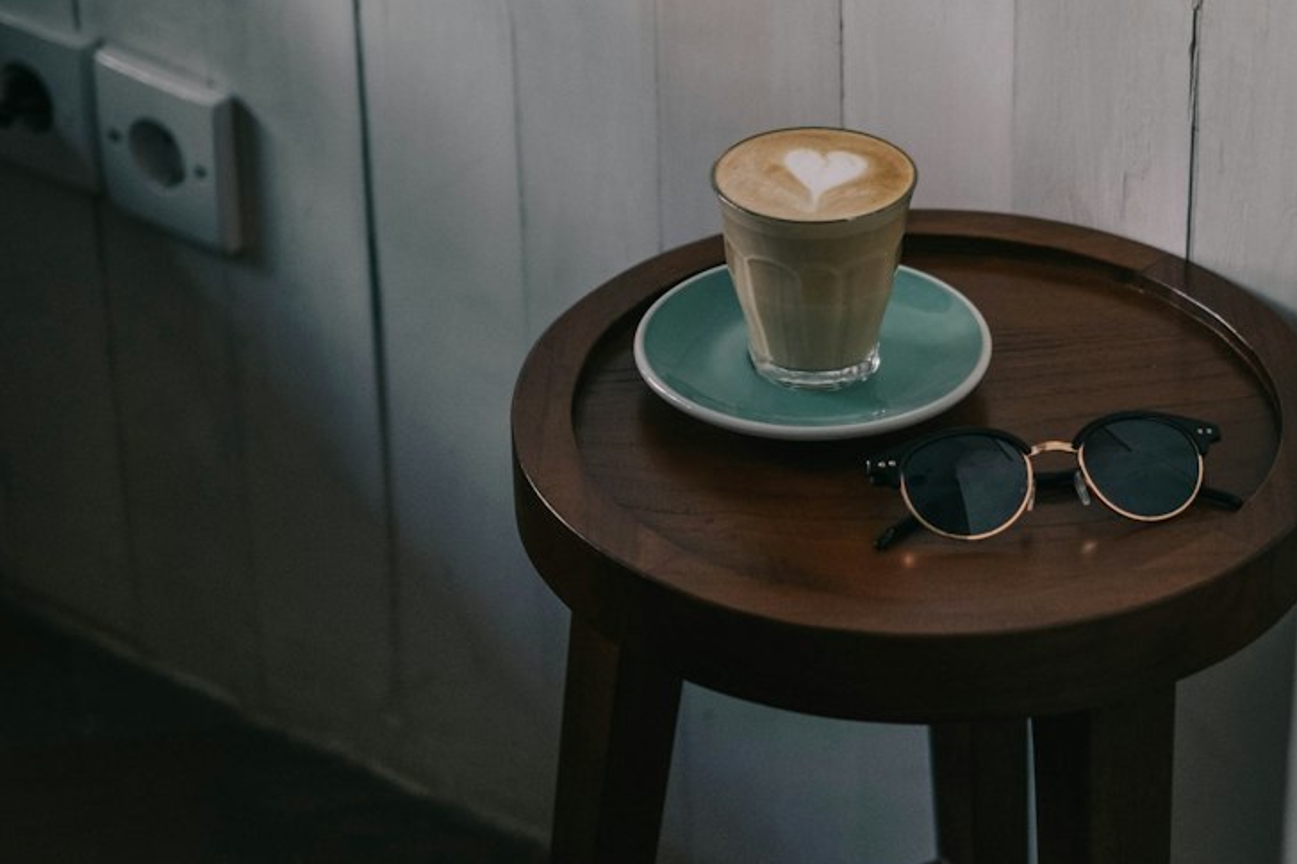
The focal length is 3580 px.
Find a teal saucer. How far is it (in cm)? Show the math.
Location: (787, 411)
Opposite edges: (637, 363), (987, 361)
Apparent size = √((987 − 637)² + (363 − 361)²) = 350 px
Physical size ≈ 14.5 cm
Distance from the camera = focal length × physical size / apparent size = 3580 × 14.5 / 350 = 148.3 cm
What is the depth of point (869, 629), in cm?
132.3
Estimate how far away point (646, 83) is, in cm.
171.3
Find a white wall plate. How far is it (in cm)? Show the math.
Location: (170, 149)
Opposite edges: (107, 47), (234, 250)
Apparent size = √((234 − 107)² + (250 − 47)²) = 239 px
Physical size ≈ 12.7 cm
Distance from the camera = focal length × physical size / apparent size = 3580 × 12.7 / 239 = 190.2 cm
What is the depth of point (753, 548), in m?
1.378
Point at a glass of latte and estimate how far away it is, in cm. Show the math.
Location: (814, 249)
Opposite edges: (814, 125), (817, 390)
Apparent size = √((817 − 814)² + (390 − 125)²) = 265 px
Physical size ≈ 10.7 cm
Distance from the camera = focal length × physical size / apparent size = 3580 × 10.7 / 265 = 144.6 cm
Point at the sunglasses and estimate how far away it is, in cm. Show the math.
Location: (1008, 479)
Opposite edges: (876, 484), (1205, 457)
Apparent size = √((1205 − 876)² + (484 − 457)²) = 330 px
Physical size ≈ 12.9 cm
Distance from the camera = focal length × physical size / apparent size = 3580 × 12.9 / 330 = 139.9 cm
